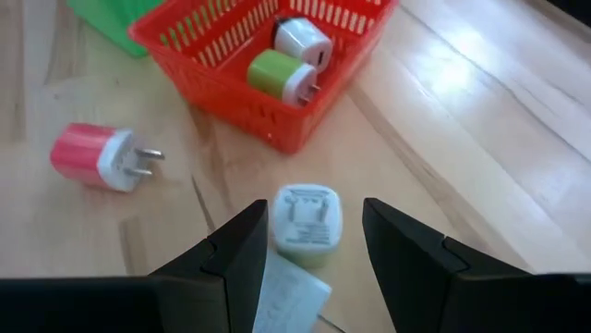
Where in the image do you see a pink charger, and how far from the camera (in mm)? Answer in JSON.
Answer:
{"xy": [97, 154], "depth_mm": 151}

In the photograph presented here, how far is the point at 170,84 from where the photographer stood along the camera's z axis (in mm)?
215

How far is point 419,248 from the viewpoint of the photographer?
0.226ft

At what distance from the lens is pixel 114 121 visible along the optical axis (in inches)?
7.73

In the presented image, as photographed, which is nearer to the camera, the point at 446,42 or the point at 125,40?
the point at 125,40

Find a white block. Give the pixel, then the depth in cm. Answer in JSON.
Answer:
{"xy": [291, 291], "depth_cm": 12.4}

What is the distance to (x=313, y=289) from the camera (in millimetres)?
125

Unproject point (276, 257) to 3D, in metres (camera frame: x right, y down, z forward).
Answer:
(-0.008, 0.040, 0.133)

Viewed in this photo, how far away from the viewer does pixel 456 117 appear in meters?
0.208

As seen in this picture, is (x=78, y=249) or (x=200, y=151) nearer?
(x=78, y=249)

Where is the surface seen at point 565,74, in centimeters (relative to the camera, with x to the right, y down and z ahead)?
(22.1, -7.5, 24.3)

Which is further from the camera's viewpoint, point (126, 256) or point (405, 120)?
point (405, 120)

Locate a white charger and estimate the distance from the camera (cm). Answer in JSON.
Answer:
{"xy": [302, 39], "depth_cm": 19.5}

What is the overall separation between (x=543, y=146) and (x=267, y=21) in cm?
22.4

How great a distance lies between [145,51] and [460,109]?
23.5 centimetres

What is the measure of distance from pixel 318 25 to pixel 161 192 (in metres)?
0.178

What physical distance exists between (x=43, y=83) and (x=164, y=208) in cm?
14.3

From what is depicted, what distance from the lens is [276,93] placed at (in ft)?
0.593

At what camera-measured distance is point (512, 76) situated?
0.239m

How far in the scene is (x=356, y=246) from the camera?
158mm
